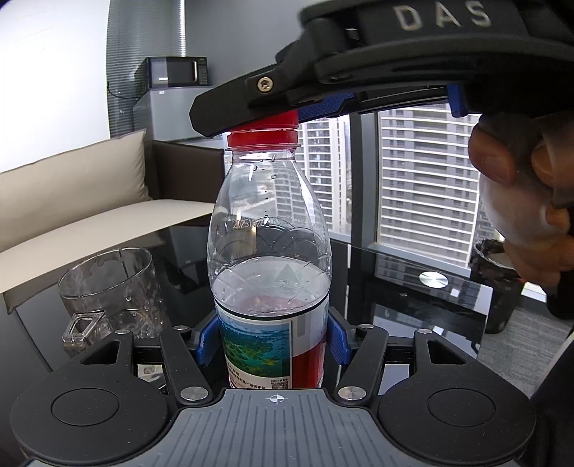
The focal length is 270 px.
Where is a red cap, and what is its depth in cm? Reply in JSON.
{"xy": [276, 132], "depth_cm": 9.7}
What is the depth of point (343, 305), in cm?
27.3
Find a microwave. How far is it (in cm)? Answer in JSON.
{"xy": [156, 72], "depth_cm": 138.1}
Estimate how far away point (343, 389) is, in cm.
6.3
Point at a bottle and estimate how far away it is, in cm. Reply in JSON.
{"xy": [268, 242], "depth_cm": 9.3}
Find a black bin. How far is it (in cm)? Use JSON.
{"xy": [491, 268], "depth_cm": 71.2}
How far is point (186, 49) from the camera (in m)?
1.787
